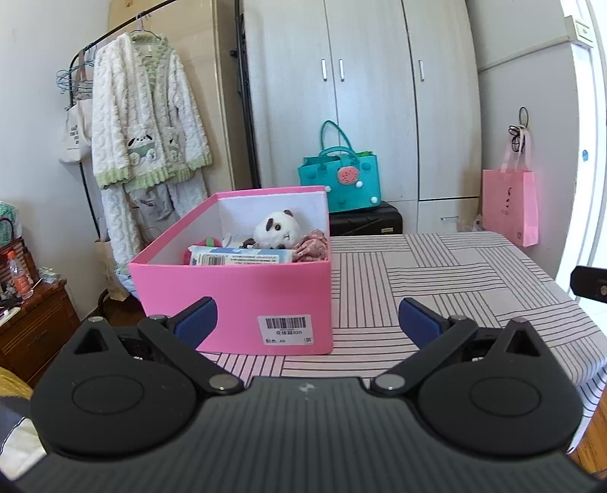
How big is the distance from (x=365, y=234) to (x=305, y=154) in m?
0.407

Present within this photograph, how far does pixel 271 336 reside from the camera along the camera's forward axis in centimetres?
25.4

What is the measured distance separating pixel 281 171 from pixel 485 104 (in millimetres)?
997

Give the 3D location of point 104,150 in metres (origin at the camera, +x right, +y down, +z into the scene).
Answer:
(-0.635, -0.269, 0.702)

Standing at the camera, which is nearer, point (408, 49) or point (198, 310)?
point (198, 310)

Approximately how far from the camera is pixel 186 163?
3.527ft

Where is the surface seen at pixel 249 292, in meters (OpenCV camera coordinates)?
(-0.047, 0.048, 0.234)

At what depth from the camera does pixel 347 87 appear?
3.347 feet

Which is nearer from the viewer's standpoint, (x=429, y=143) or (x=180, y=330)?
(x=180, y=330)

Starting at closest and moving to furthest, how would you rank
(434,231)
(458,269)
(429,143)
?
1. (458,269)
2. (429,143)
3. (434,231)

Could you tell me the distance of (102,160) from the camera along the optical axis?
2.309 feet

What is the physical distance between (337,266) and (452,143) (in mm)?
996

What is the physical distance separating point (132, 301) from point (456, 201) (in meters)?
1.805

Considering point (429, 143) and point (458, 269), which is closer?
point (458, 269)

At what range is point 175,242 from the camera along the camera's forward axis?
33.5 centimetres

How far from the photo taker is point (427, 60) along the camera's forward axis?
95.3 centimetres

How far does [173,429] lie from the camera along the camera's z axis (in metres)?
0.039

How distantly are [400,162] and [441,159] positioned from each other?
196 millimetres

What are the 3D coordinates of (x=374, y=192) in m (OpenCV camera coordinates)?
(0.253, -0.160, 1.010)

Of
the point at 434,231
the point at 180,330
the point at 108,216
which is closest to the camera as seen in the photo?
the point at 180,330

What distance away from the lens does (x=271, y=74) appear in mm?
1006

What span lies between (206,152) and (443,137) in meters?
1.022

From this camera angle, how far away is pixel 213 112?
115.4 centimetres
